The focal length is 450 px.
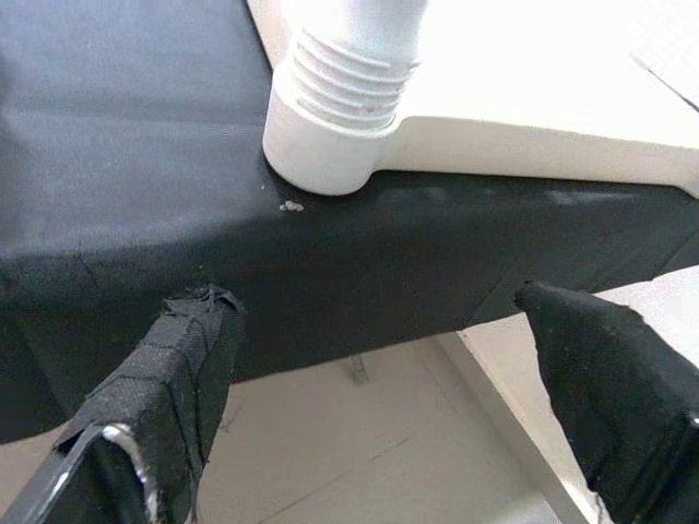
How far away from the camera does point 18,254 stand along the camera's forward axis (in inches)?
5.57

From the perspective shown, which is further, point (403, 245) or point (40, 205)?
point (403, 245)

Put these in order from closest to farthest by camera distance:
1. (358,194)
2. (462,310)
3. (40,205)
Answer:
1. (40,205)
2. (358,194)
3. (462,310)

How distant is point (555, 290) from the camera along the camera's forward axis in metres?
0.098

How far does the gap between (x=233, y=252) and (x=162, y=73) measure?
117mm

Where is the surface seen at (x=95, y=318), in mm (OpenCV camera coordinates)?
(-92, 20, 160)

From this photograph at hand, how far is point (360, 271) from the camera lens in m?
0.217

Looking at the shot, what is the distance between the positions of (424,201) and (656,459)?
6.83 inches

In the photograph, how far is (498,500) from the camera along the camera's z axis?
0.874 metres

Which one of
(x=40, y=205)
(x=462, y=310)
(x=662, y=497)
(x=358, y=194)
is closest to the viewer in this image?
(x=662, y=497)

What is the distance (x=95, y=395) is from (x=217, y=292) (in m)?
0.033

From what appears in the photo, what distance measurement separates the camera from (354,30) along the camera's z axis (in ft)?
0.501

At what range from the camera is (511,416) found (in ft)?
3.076

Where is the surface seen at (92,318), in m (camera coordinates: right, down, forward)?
(-0.093, 0.020, 0.159)

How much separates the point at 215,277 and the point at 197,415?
0.348 ft

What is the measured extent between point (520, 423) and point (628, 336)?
3.157 ft

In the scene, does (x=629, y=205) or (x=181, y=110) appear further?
(x=629, y=205)

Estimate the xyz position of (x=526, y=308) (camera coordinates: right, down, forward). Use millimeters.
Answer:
(42, 11, 104)

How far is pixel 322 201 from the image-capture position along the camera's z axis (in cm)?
20.2

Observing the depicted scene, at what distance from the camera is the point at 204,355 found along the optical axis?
0.078 meters

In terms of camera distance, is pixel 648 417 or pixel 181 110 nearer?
pixel 648 417

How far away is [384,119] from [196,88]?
0.353 ft

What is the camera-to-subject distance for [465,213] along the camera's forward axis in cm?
23.6
